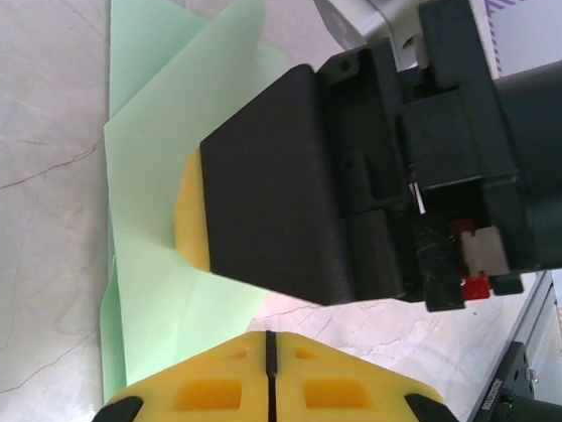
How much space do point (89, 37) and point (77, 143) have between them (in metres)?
0.038

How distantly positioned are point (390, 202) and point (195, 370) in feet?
0.179

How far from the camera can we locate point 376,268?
9.0 centimetres

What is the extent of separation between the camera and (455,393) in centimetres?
32.0

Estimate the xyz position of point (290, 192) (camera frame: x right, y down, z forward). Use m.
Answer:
(0.002, -0.004, 0.094)

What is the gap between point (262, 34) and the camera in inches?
7.58

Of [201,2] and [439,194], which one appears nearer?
[439,194]

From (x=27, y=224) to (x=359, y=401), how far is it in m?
0.103

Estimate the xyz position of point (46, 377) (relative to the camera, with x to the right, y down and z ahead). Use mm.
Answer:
(-69, 49, 114)

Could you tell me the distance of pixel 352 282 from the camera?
9.1cm

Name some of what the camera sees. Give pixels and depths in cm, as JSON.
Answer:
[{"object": "marbled table", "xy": [22, 162], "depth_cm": 11.4}]

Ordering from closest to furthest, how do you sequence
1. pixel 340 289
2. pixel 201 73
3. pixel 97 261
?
pixel 340 289, pixel 97 261, pixel 201 73

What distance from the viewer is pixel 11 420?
10.7cm

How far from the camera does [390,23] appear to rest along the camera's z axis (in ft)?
0.408

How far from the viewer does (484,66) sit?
0.078m

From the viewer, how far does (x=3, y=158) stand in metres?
0.110

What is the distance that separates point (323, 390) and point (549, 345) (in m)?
0.599
